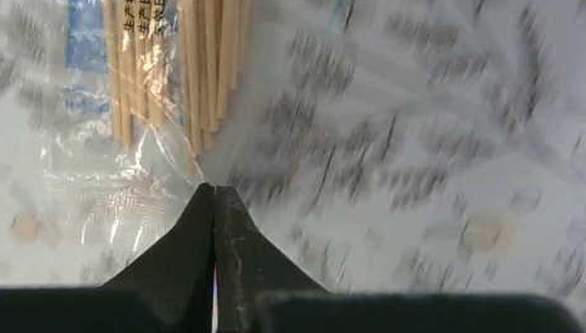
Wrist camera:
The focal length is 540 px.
If I'm looking through this camera, how far away is the point at x=384, y=63?
1. 74 millimetres 2. 39 millimetres 3. 264 millimetres 4. 140 millimetres
4
Along the viewing direction, how far away is the point at x=239, y=287?
1. 161 millimetres 2. 325 millimetres 3. 80 millimetres
3
From where this photo was taken, how far away is the point at x=525, y=278?
1. 260 millimetres 2. 158 millimetres
2
Figure out whether the point at x=567, y=307 or the point at x=318, y=15 is nearer the camera.
1. the point at x=318, y=15 2. the point at x=567, y=307
1
